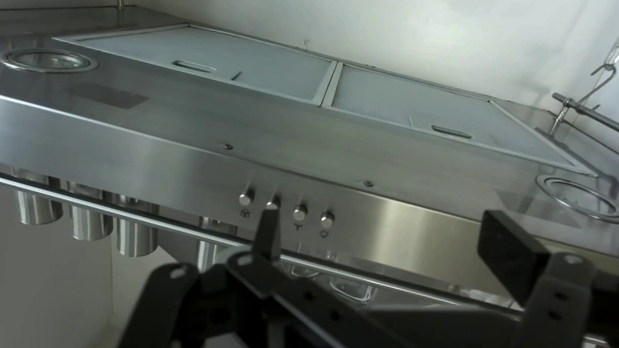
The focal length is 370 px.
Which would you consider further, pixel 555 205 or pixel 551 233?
pixel 555 205

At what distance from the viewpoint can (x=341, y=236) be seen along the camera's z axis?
233mm

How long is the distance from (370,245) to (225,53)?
0.351 metres

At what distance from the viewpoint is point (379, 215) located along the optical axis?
22.4 centimetres

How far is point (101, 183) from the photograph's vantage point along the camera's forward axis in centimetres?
23.9

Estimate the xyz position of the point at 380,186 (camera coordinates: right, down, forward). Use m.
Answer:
(0.044, 0.008, 0.230)

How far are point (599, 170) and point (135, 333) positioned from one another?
0.438 meters

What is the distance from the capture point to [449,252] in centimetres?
22.8

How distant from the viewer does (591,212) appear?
0.875ft

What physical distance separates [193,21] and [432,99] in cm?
44.3

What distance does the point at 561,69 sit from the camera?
0.614 metres

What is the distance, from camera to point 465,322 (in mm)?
90

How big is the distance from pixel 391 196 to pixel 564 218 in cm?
12.6

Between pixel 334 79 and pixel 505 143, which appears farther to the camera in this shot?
pixel 334 79

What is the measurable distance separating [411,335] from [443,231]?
0.151 meters

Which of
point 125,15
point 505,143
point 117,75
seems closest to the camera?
point 117,75

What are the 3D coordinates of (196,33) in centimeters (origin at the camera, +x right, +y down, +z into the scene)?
(-17.5, -21.9, 57.8)

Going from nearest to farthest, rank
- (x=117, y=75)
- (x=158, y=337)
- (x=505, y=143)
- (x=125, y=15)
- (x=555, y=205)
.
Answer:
1. (x=158, y=337)
2. (x=555, y=205)
3. (x=117, y=75)
4. (x=505, y=143)
5. (x=125, y=15)

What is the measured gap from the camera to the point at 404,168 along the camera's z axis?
264 millimetres

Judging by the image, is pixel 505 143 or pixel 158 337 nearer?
pixel 158 337

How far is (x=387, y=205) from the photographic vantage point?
0.221 meters

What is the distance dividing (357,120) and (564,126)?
1.359 ft

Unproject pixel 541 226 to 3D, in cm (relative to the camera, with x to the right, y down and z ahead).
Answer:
(14.4, 3.2, 23.1)
